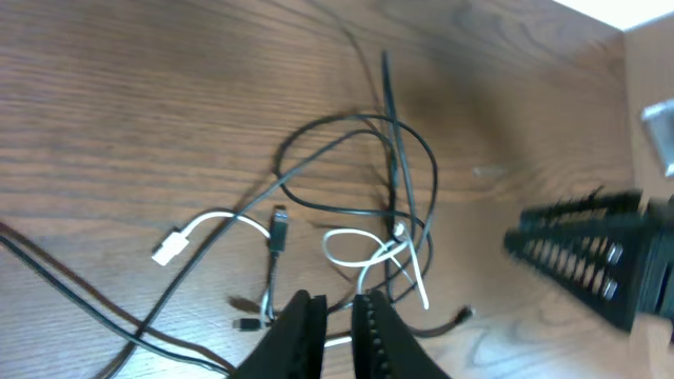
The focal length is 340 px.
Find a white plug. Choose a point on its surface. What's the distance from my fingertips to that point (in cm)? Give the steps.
Where the fingertips would meet: pixel (336, 310), depth ≈ 9.5 cm
White plug: pixel (176, 242), depth ≈ 28.2 cm
Ahead = object depth - fingertip depth = 28.2 - 9.5 = 18.7 cm
Right of the fingertips ≈ -13.4 cm
Down from the fingertips ≈ 1.0 cm
Distance = sqrt(ahead^2 + right^2 + down^2) = sqrt(18.7^2 + (-13.4)^2 + 1.0^2) = 23.0 cm
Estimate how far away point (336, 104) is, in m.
0.370
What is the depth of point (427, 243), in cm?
42.8
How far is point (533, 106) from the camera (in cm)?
56.3
